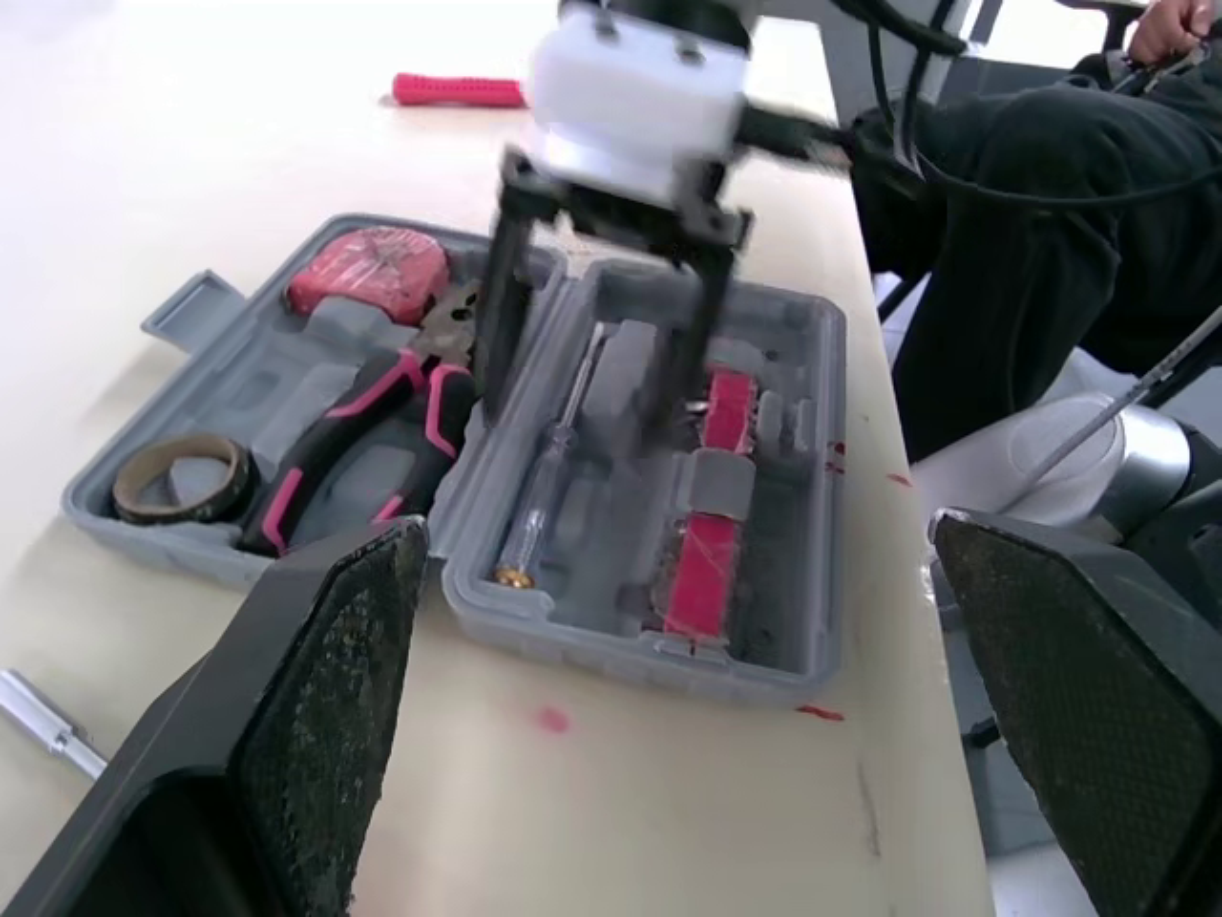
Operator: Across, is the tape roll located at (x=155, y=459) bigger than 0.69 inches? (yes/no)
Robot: Yes
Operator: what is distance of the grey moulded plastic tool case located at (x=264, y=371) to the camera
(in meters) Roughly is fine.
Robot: 0.30 meters
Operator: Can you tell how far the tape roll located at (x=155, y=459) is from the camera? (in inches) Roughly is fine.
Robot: 10 inches
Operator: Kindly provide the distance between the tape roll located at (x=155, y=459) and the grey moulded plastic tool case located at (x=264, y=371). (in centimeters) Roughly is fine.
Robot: 6 centimeters
